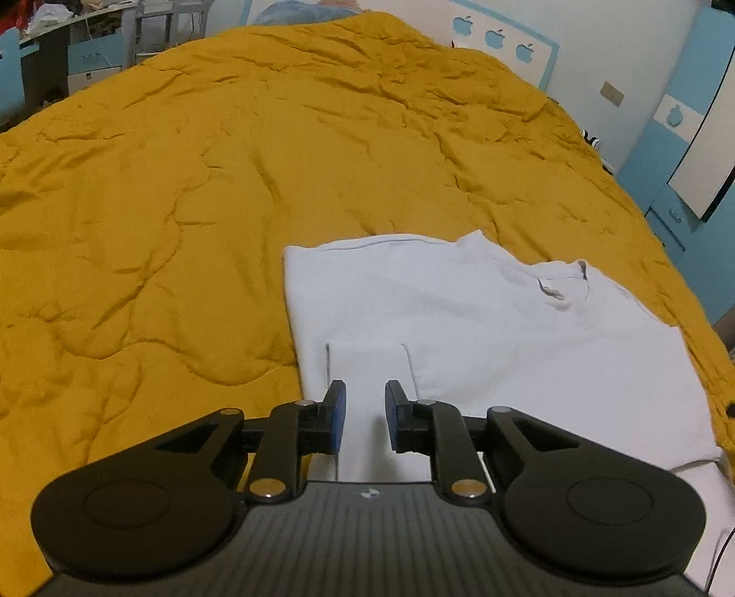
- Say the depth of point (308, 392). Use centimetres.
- Maybe 18.1 centimetres.
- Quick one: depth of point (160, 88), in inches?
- The camera is 18.9 inches from point (160, 88).
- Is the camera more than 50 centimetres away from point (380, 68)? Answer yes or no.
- yes
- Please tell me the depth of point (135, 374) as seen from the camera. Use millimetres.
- About 167 millimetres.
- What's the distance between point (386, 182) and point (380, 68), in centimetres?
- roughly 83.7 centimetres
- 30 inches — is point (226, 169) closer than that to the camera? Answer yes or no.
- yes
